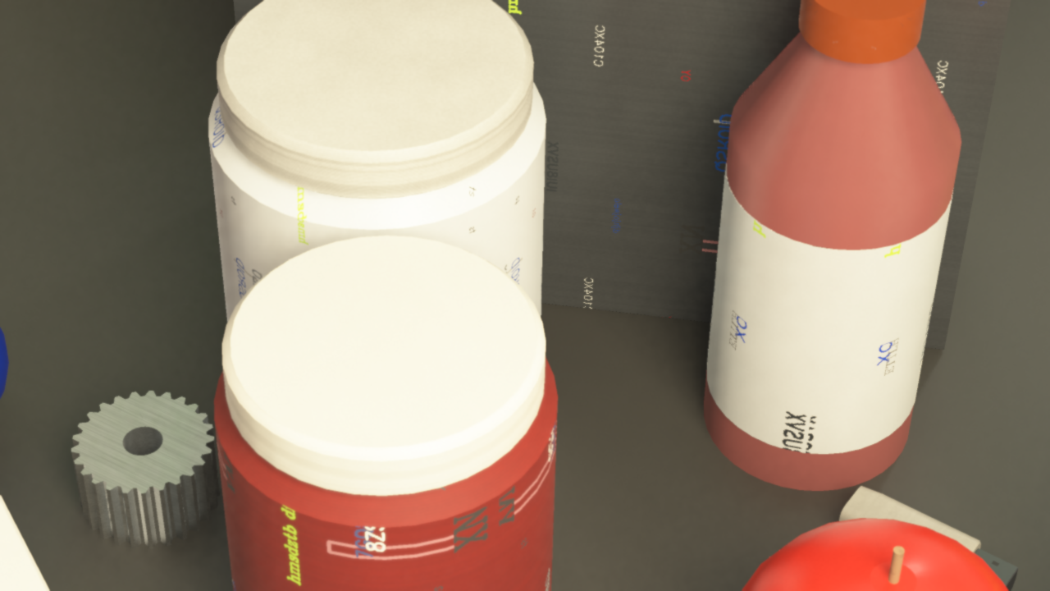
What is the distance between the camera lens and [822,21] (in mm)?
555

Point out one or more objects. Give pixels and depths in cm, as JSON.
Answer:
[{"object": "jar", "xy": [387, 424], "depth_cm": 50.5}]

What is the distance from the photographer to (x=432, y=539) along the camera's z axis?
51.5 cm

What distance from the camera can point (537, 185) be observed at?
0.59m

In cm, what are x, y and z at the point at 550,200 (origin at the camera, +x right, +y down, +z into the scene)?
(0.7, -2.7, 66.5)

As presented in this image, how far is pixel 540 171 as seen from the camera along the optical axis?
0.59 meters

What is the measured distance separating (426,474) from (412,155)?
0.09 meters

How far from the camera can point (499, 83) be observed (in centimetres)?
57.2

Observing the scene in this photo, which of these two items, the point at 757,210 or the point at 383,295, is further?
the point at 757,210

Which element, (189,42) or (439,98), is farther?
(189,42)

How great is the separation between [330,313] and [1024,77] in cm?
33.7

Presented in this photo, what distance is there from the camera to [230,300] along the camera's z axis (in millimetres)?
613

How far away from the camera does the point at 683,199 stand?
658 mm

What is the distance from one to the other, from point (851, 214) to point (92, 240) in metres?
0.26

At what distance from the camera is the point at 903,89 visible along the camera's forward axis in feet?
1.86

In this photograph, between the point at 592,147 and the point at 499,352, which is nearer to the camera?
the point at 499,352

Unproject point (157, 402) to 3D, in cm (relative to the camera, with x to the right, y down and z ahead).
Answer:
(-10.0, 2.9, 63.0)

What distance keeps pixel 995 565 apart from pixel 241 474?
0.689ft
